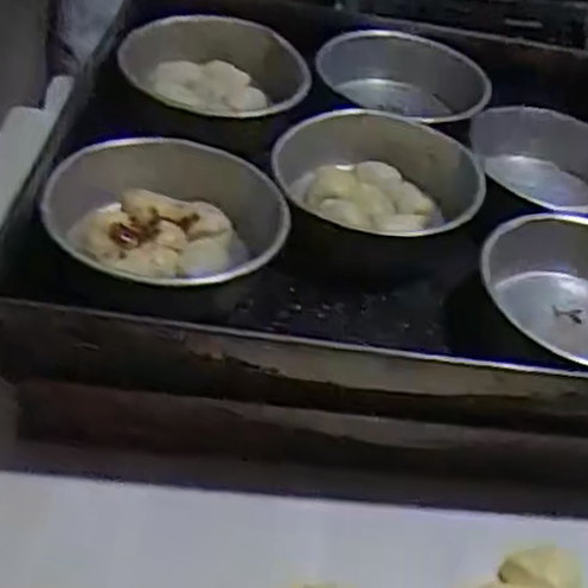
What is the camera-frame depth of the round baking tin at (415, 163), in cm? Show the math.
Edges: (271, 151), (485, 198)
Actual size across the view ≈ 17.0 cm
Apparent size = sqrt((485 - 271)^2 + (198 - 151)^2) = 219 px
Focal length ≈ 830 px
Distance = focal length * actual size / apparent size = 830 * 17.0 / 219 = 64.4 cm
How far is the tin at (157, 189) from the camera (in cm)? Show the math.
Edges: (39, 211), (289, 211)
Actual size across the view ≈ 16.9 cm
Apparent size = 289 - 39 = 250 px
Distance = focal length * actual size / apparent size = 830 * 16.9 / 250 = 56.1 cm
